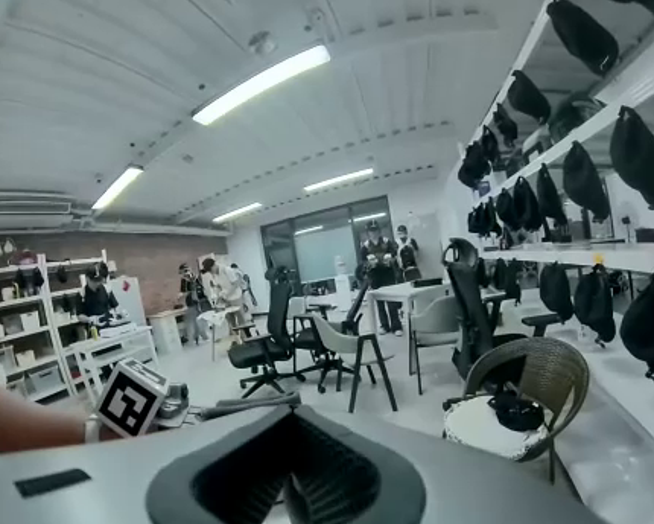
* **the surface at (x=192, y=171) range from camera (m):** 3.11
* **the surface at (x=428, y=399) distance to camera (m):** 1.54
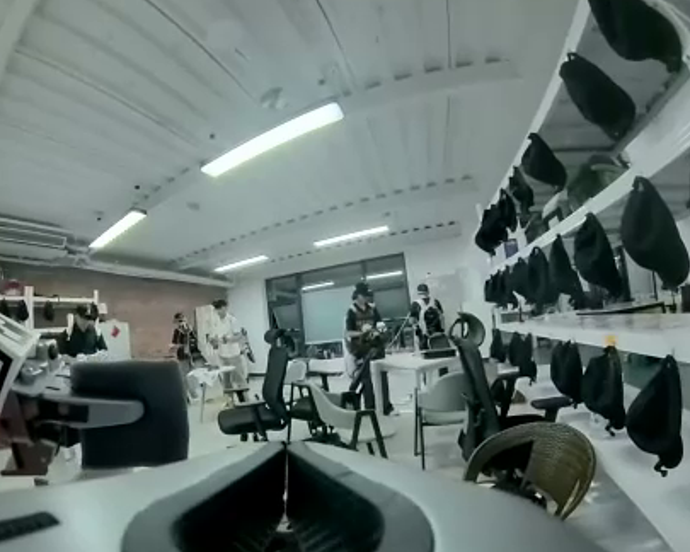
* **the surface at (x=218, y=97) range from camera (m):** 1.66
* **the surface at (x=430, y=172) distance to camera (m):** 3.33
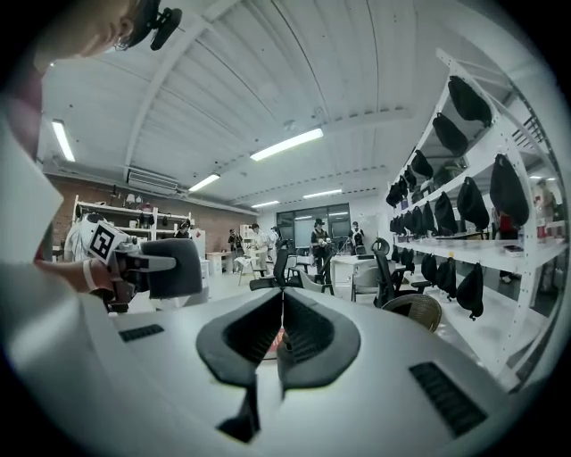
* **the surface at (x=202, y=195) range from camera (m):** 4.30
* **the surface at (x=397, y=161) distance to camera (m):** 2.60
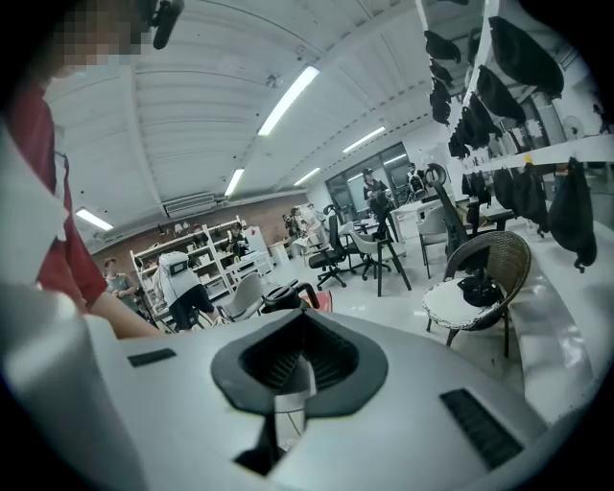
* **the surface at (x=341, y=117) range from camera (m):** 2.49
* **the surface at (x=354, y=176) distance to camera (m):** 4.31
